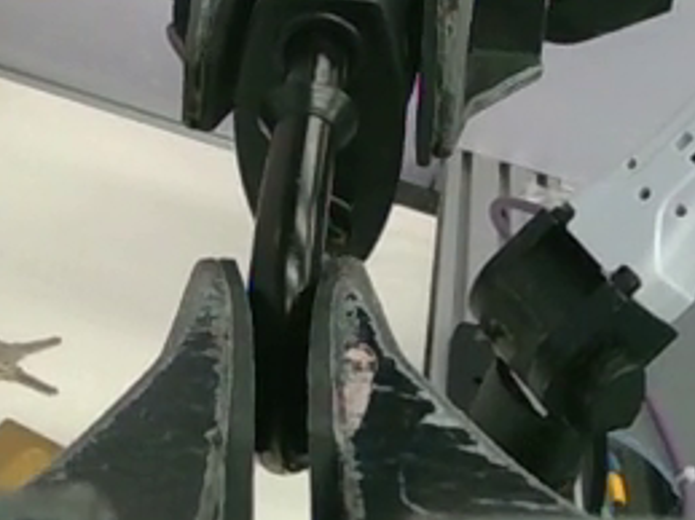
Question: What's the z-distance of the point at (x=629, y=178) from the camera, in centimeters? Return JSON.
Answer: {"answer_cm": 54.0}

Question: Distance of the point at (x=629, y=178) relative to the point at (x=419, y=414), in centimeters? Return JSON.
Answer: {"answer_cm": 46.4}

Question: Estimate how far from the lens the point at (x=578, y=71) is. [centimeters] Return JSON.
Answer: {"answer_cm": 82.5}

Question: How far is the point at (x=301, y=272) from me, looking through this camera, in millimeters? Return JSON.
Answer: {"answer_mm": 134}

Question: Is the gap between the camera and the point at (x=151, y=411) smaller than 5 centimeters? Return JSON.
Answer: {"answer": false}

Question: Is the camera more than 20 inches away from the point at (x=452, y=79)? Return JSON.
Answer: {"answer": false}

